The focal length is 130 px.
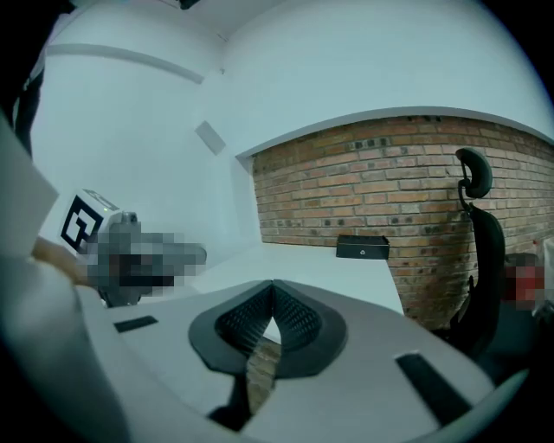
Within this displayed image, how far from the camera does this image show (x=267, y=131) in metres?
0.676

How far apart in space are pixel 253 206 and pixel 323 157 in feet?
1.950

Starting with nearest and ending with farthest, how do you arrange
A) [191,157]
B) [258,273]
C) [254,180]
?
[258,273] → [191,157] → [254,180]

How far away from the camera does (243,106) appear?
0.725 meters

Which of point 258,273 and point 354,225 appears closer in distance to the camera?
point 258,273

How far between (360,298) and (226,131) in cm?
116.4

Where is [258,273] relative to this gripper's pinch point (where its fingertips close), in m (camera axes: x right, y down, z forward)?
(-0.078, 0.196, 0.459)

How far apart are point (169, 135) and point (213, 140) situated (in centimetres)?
29.2

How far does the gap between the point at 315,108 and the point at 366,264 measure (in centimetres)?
77.3

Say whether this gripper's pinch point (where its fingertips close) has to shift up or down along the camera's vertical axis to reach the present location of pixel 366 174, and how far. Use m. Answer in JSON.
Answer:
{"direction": "up", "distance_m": 0.288}

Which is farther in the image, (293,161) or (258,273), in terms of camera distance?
(293,161)

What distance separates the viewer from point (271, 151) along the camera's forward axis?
857 mm

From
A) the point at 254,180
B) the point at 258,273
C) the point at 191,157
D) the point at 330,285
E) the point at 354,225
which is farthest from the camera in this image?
the point at 254,180

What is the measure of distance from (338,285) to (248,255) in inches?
21.94

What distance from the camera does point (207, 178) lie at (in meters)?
0.824

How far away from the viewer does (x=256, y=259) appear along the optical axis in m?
0.727

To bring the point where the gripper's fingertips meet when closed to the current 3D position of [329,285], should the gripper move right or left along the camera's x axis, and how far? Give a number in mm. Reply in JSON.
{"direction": "right", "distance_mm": 190}

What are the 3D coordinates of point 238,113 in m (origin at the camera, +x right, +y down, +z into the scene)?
(-0.273, -0.747, 0.757)

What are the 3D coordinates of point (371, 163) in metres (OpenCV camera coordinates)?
(0.492, -0.288, 0.562)

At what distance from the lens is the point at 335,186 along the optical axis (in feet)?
2.242

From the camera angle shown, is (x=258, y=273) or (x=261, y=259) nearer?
(x=258, y=273)

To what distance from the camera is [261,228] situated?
3.307 ft

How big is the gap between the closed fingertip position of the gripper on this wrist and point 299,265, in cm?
52.7

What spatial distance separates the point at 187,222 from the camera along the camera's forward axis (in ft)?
2.324

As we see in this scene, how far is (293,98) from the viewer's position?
0.562 m

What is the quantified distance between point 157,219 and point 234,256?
0.501 metres

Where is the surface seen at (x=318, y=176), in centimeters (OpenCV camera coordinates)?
(24.1, -25.3, 72.5)
